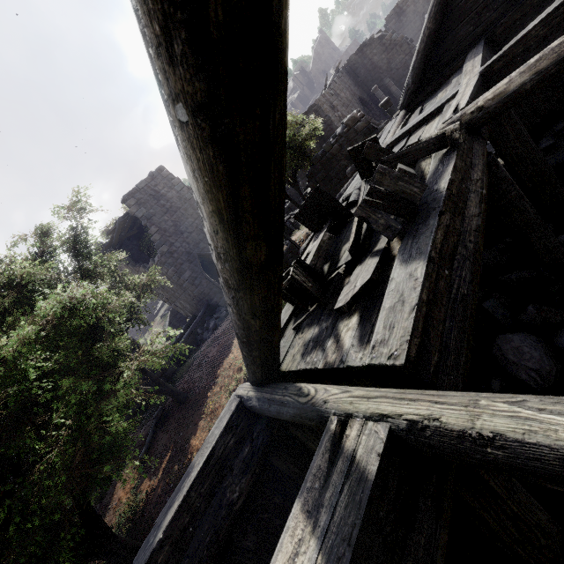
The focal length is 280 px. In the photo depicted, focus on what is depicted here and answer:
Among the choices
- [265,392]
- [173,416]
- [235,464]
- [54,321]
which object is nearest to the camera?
[265,392]

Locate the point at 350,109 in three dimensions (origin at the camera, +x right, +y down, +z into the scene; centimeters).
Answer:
(629, -1586, 2595)

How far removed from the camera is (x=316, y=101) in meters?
22.9

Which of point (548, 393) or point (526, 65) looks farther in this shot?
point (548, 393)

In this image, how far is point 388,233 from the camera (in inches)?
131

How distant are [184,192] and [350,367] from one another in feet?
66.7

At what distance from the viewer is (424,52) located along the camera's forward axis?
7.43 meters

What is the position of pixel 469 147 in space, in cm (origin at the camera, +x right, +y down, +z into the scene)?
(283, -203, 427)

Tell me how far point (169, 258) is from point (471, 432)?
1861 centimetres

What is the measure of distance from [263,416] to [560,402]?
338cm

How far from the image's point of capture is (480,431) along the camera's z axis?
1.46 meters

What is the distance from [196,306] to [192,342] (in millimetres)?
3350

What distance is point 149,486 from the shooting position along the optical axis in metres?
8.91

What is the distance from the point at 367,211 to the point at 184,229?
58.5 feet

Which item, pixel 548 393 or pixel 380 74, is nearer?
pixel 548 393

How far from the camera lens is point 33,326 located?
398 cm

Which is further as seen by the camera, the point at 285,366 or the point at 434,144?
the point at 434,144

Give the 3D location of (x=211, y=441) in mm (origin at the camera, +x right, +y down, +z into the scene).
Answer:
(-920, 2090, 3705)

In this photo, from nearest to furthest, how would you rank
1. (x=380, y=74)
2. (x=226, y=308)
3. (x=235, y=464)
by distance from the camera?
(x=235, y=464), (x=226, y=308), (x=380, y=74)

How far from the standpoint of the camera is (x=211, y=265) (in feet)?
84.3

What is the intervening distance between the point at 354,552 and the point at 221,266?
1.75 meters

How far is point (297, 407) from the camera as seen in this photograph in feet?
9.13

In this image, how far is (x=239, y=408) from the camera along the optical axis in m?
3.87
